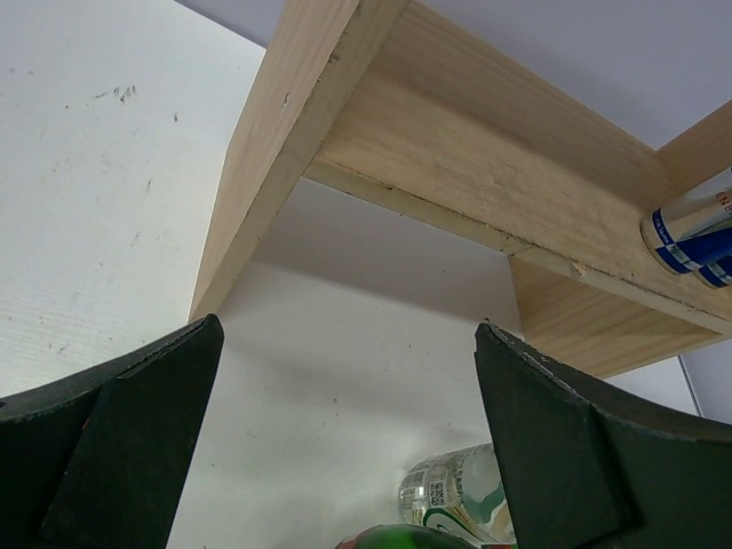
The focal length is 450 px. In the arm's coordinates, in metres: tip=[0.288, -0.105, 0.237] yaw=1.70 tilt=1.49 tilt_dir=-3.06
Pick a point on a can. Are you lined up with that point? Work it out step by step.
Can: pixel (687, 233)
Where the gripper would land if it went straight down: (191, 455)
Error right in the picture ≈ 0.251 m
Error up in the picture ≈ 0.133 m
Picture right, in the arm's axes = (cos(yaw), sin(yaw)) = (cos(1.70), sin(1.70)) = (-0.129, 0.992)
Picture up, in the arm's axes = (-sin(yaw), cos(yaw)) = (-0.992, -0.129)
Move = error right · picture right + error up · picture up = 0.251 · (-0.129, 0.992) + 0.133 · (-0.992, -0.129) = (-0.164, 0.232) m
Target = tip + move = (0.288, -0.105) + (-0.164, 0.232) = (0.124, 0.127) m
Distance to move = √((-0.164)² + 0.232²) = 0.284 m
Lined up (within 0.02 m)? 0.284 ≥ 0.02, so no
